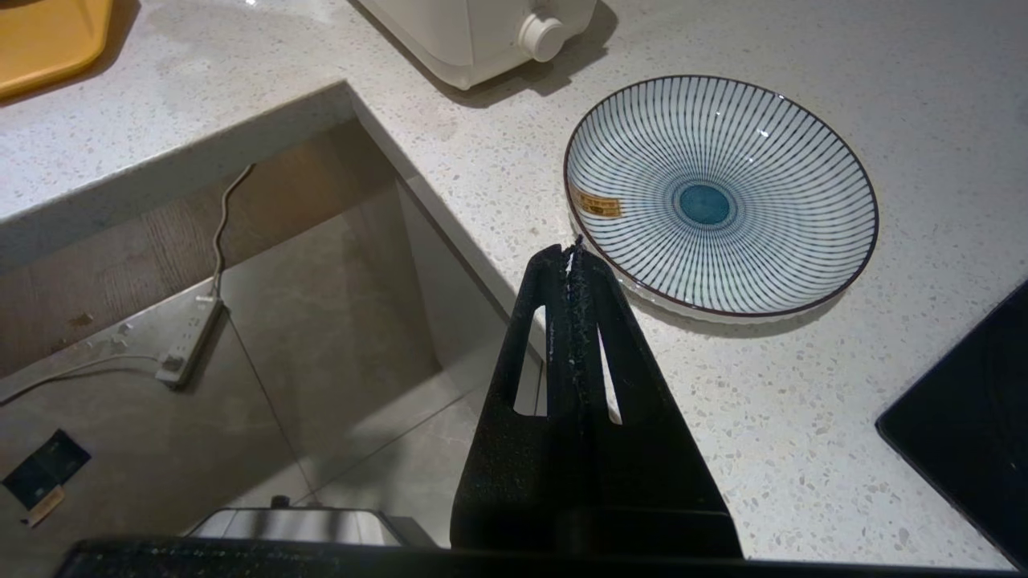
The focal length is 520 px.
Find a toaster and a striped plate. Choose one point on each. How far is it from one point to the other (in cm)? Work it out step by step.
Toaster: pixel (469, 37), depth ≈ 32.1 cm
Striped plate: pixel (723, 195), depth ≈ 32.9 cm
Offset in the image plane ≈ 18.7 cm
Depth offset = 32.9 − 32.1 = 0.8 cm
Total distance = √(offset in the image plane² + depth offset²) = √(18.7² + 0.8²) = 18.7 cm
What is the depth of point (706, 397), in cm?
26.4
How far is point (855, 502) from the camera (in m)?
0.236
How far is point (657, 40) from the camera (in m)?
0.418
